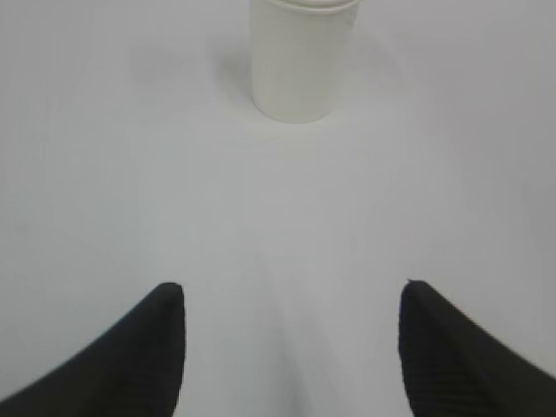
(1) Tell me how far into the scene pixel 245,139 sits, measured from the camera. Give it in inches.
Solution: 11.3 inches
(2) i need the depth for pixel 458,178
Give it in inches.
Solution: 11.1 inches
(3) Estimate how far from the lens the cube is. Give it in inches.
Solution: I can't see the cube here.
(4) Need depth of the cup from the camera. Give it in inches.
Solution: 10.3 inches
